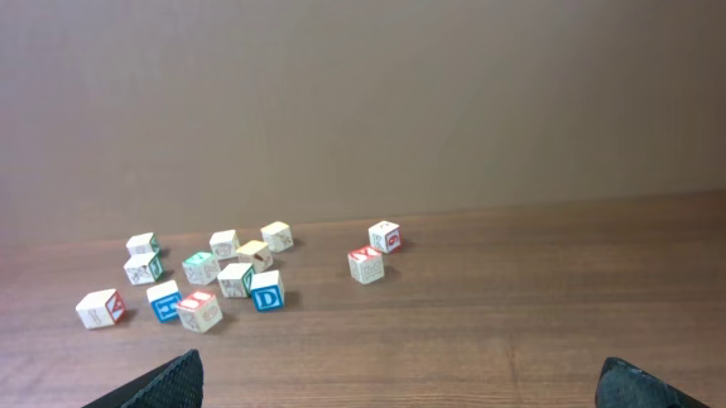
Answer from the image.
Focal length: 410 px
> Which way, and how far, should the hand shift sideways to be centered on the blue-marked cube at (268, 284)?
0.143 metres to the left
> Quick check: fingertips to the pale block at (366, 260), along the approach axis, how far?
roughly 0.334 metres
> Is the pale block at (366, 260) to your left, gripper-wise? Write 1 for yes and 0 for no.
1
> How far forward of the tool tip is the blue-marked cube at (268, 284), along the tool axis?
roughly 0.299 metres
